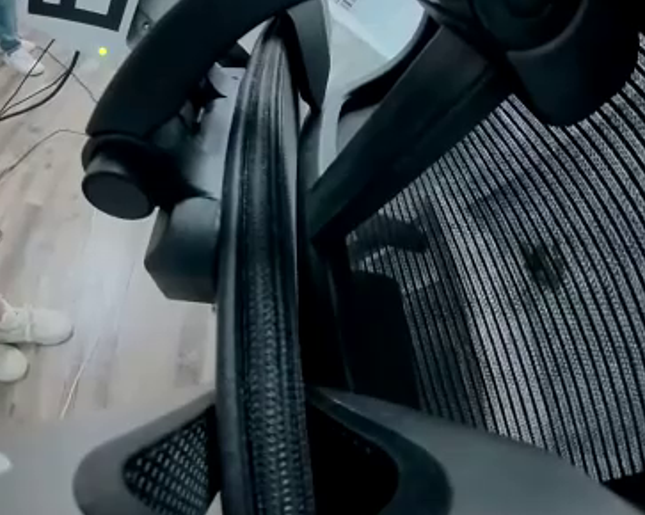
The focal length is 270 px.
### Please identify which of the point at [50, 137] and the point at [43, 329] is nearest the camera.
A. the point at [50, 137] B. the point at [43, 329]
B

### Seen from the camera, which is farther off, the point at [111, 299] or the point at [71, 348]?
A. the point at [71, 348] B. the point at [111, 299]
B

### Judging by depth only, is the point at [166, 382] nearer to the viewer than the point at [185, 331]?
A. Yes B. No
A

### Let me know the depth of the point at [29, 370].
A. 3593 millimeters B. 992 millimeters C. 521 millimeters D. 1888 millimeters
C

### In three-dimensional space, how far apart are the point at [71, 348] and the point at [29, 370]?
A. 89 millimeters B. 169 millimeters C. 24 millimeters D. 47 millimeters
B

